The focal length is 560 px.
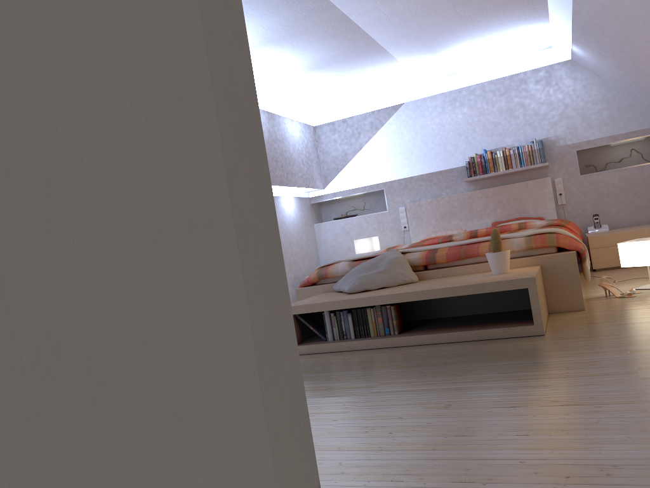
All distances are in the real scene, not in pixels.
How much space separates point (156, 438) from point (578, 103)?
5972 millimetres

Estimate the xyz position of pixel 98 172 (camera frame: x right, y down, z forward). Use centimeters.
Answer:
(-59, -18, 145)

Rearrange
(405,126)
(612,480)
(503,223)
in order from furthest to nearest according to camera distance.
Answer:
(405,126)
(503,223)
(612,480)

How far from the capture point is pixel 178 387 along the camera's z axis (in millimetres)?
1392

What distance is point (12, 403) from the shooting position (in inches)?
64.4

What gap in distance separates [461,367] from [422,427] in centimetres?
75

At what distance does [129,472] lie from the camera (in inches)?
57.9

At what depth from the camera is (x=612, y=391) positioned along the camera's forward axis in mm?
1880

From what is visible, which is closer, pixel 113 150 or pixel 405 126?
pixel 113 150

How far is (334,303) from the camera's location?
11.0ft

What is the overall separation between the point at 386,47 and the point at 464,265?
2.49m

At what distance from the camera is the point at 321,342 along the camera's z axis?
344 cm

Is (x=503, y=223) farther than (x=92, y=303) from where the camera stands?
Yes

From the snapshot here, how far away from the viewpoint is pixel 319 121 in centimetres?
728

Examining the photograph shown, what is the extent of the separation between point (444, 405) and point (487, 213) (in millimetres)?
4720

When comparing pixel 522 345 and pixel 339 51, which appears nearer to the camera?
pixel 522 345

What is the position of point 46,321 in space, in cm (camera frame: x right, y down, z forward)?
(-77, 21, 156)

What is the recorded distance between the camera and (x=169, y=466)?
1.42 m

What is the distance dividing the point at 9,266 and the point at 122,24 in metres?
0.76

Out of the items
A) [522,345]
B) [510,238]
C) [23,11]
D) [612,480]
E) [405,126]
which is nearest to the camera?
[612,480]

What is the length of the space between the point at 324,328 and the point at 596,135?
13.6 ft

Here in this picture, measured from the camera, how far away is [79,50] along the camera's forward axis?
4.78ft

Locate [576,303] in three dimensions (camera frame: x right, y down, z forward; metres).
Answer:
(1.52, 0.36, 3.41)
